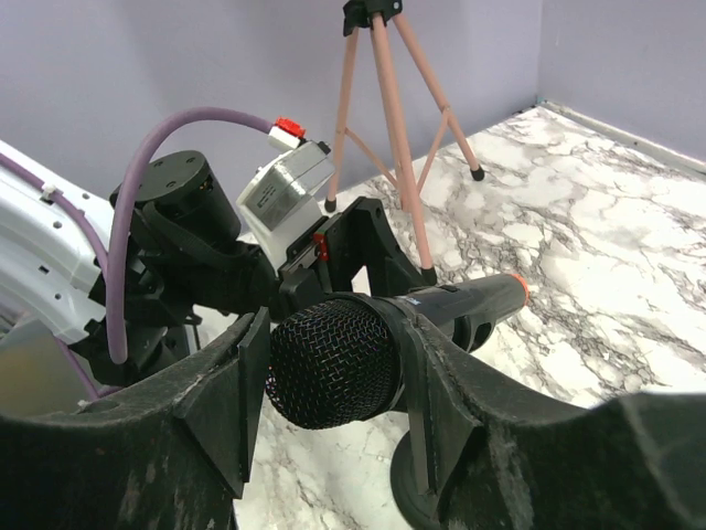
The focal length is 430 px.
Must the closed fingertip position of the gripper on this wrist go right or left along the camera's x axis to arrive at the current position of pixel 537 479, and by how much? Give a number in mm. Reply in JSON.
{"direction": "right", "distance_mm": 26}

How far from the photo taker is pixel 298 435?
45.2 centimetres

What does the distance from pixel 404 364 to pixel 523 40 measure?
2.737 feet

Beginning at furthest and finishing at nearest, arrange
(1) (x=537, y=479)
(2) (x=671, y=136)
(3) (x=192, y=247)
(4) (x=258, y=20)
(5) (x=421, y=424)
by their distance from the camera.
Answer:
(2) (x=671, y=136)
(4) (x=258, y=20)
(3) (x=192, y=247)
(5) (x=421, y=424)
(1) (x=537, y=479)

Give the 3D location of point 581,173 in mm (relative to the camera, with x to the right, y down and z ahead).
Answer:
(340, -142, 647)

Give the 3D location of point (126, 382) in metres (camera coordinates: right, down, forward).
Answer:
(-0.239, 0.119, 0.445)

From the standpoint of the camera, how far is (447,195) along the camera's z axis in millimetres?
679

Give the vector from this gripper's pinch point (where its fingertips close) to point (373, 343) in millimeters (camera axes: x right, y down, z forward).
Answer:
(12, 6, -3)

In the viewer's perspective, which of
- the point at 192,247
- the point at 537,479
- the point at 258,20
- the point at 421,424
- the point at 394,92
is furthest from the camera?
the point at 258,20

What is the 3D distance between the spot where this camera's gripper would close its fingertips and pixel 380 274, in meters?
0.17

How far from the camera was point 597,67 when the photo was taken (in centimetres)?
71.1

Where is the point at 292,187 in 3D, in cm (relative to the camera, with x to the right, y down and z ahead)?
(-3.4, -4.3, 23.2)

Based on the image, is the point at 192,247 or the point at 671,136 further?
the point at 671,136

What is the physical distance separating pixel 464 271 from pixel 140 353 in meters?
0.39

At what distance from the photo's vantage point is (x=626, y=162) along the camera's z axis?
644 mm

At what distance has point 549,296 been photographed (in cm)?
50.5

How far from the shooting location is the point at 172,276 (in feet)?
1.08

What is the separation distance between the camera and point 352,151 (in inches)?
30.08

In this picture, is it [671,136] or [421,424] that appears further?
[671,136]

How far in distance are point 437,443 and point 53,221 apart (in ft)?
1.13

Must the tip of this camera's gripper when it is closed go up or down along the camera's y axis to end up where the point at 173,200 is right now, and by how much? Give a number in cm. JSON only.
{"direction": "up", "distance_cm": 6.2}

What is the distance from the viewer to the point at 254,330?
0.406 ft

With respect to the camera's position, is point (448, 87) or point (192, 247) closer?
point (192, 247)

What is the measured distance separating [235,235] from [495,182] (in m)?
0.49

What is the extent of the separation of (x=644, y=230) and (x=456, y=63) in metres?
0.42

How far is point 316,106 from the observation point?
696mm

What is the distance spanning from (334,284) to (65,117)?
1.686 feet
